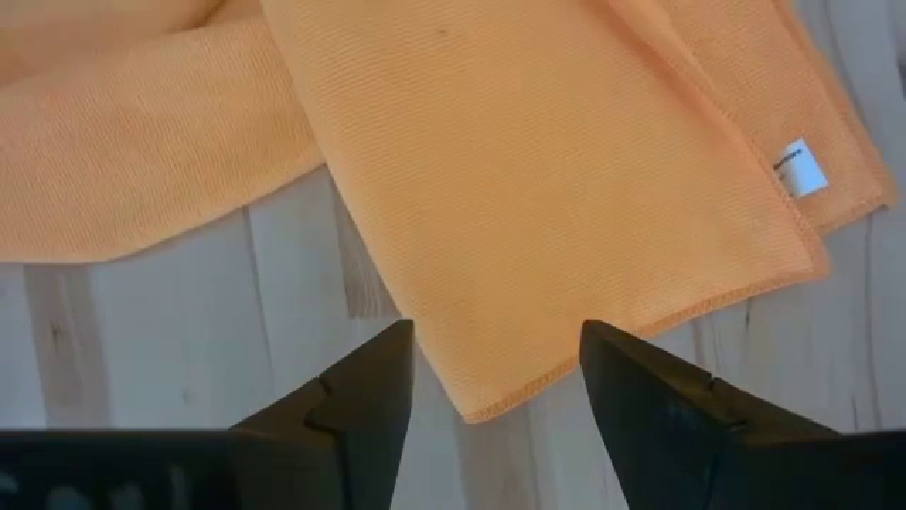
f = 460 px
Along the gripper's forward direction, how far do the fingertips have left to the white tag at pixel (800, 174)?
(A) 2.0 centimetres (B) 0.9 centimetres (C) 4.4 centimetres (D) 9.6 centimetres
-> D
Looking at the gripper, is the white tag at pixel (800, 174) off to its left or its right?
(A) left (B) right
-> B
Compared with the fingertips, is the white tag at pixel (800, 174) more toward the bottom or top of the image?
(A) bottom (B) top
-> B
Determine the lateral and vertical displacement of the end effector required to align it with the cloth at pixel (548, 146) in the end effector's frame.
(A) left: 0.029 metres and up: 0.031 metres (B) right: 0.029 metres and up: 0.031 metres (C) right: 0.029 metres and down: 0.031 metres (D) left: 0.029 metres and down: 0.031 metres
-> B
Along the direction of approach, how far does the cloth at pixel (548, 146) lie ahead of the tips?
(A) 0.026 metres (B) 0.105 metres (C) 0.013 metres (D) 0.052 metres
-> B
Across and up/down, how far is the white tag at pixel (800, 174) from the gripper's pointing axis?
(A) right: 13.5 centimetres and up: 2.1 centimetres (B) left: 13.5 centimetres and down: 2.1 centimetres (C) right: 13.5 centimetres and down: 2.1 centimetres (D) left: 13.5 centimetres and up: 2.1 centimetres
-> A
